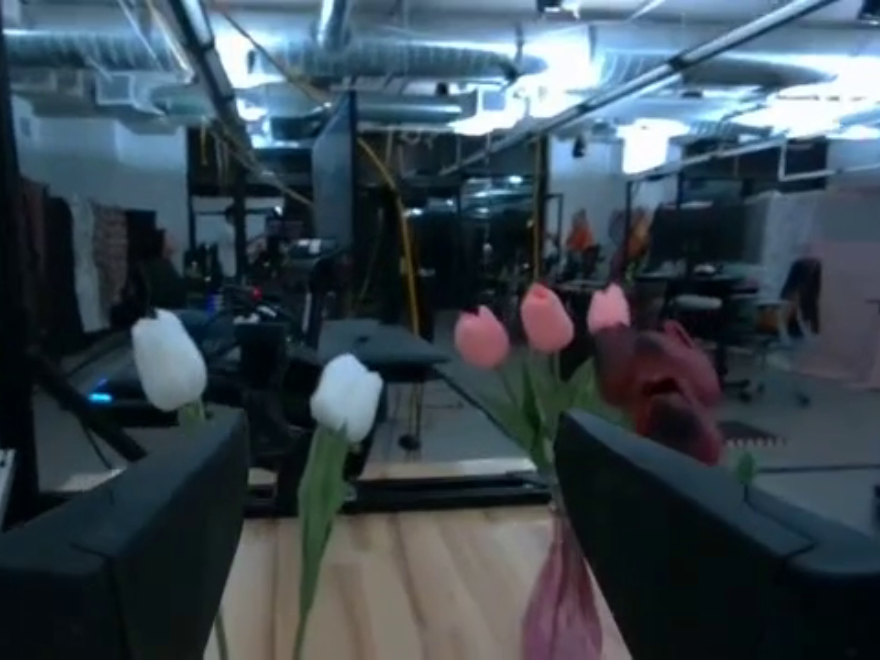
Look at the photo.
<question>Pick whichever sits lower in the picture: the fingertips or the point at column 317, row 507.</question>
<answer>the point at column 317, row 507</answer>
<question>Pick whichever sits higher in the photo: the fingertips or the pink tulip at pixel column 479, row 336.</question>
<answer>the pink tulip at pixel column 479, row 336</answer>
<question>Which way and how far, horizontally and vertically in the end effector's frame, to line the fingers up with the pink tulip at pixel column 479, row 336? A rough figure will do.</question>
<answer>right: 86 millimetres; down: 107 millimetres</answer>
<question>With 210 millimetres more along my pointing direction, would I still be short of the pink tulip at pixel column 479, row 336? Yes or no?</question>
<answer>yes</answer>
